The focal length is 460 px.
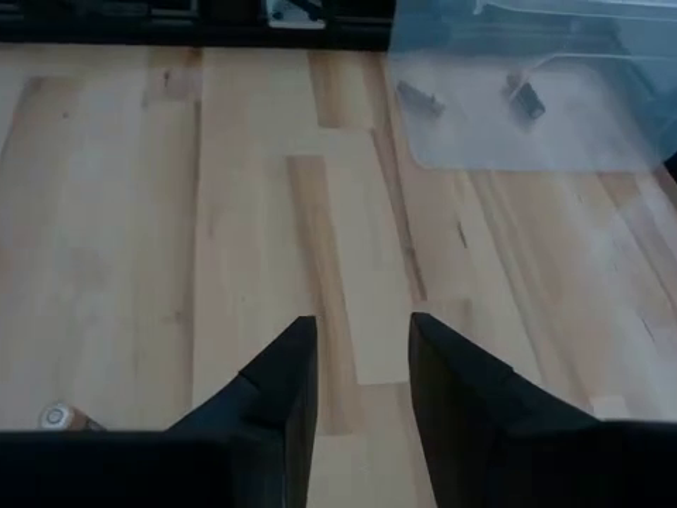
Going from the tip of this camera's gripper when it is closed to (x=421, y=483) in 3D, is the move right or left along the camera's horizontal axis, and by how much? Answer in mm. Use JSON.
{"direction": "right", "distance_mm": 39}

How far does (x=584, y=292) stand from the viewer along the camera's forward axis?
12.62 inches

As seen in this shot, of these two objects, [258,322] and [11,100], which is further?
[11,100]

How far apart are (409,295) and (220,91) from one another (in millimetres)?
227

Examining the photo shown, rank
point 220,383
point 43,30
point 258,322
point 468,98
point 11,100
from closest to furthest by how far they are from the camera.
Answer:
point 220,383 < point 258,322 < point 468,98 < point 11,100 < point 43,30

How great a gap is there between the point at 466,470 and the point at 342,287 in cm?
22.2

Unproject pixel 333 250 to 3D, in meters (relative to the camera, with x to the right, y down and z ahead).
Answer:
(-0.004, -0.002, 0.307)

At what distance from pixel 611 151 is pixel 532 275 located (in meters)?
0.132

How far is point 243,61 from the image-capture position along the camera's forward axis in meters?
0.396

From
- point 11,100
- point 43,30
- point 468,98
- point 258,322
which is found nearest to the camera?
point 258,322

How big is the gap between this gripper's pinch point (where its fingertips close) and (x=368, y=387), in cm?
16.3

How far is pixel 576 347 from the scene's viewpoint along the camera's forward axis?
0.298 m

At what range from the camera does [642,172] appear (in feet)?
1.299

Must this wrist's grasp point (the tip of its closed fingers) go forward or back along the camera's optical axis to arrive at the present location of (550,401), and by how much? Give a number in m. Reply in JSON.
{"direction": "back", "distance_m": 0.042}

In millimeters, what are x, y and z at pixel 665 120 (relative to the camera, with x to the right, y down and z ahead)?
(232, -95, 341)

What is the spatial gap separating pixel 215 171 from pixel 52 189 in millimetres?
109

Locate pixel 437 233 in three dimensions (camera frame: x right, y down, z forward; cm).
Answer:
(6.9, -1.4, 32.9)

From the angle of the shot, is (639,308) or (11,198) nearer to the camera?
(11,198)

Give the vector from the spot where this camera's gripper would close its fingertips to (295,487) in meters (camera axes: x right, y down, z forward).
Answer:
(-0.010, 0.018, -0.037)

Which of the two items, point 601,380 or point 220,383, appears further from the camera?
point 601,380

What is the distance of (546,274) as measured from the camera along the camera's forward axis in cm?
32.4

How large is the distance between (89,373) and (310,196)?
0.180 metres

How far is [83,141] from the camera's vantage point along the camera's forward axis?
0.323m

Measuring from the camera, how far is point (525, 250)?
0.332 m

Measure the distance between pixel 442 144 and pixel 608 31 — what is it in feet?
0.406

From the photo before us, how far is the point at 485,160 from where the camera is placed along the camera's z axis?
363 mm

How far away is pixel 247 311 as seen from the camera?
27.4cm
